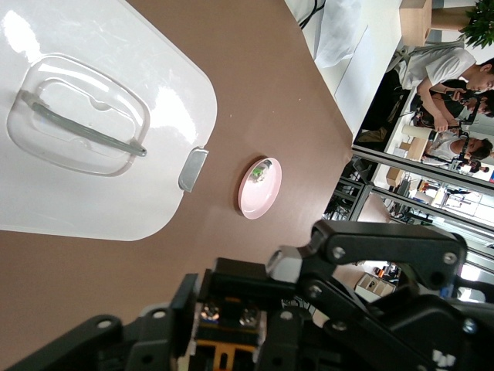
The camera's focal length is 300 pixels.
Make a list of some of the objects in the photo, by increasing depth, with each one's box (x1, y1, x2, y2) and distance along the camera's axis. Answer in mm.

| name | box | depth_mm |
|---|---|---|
| small green white object | [249, 160, 272, 182] | 787 |
| pink plate | [239, 158, 282, 220] | 814 |
| white plastic bag | [315, 0, 362, 68] | 891 |
| white paper sheet | [335, 27, 375, 137] | 1144 |
| cardboard box | [399, 0, 432, 46] | 1236 |

